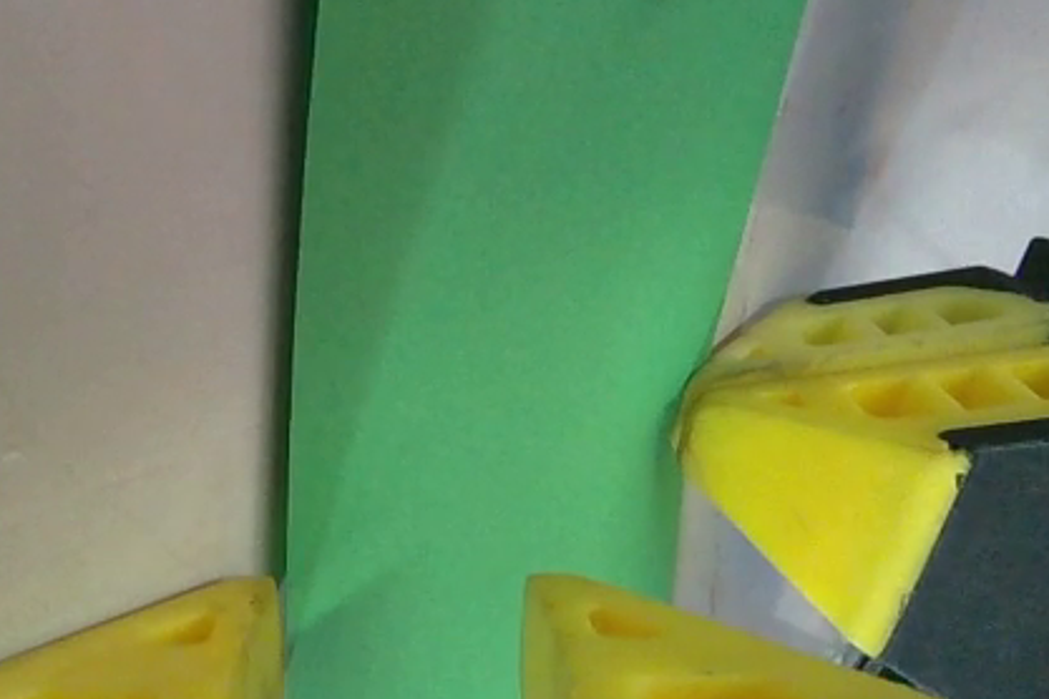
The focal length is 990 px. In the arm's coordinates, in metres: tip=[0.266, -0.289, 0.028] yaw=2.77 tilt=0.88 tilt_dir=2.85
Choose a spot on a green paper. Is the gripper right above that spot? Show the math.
Green paper: at (562, 159)
Where the gripper would land: (315, 575)
Gap right in the picture: about 0.041 m
Gap up in the picture: about 0.035 m
Picture right, in the arm's axes = (cos(yaw), sin(yaw)) = (cos(2.77), sin(2.77)) = (-0.932, 0.363)
Picture up, in the arm's axes = (-sin(yaw), cos(yaw)) = (-0.363, -0.932)
Move = gap right * picture right + gap up * picture up = 0.041 * (-0.932, 0.363) + 0.035 * (-0.363, -0.932) = (-0.051, -0.018) m
New position = tip + move = (0.266, -0.289) + (-0.051, -0.018) = (0.215, -0.307) m
Length of the move = sqrt((-0.051)^2 + (-0.018)^2) = 0.054 m
Lined up (within 0.02 m)? 0.054 >= 0.02, so no
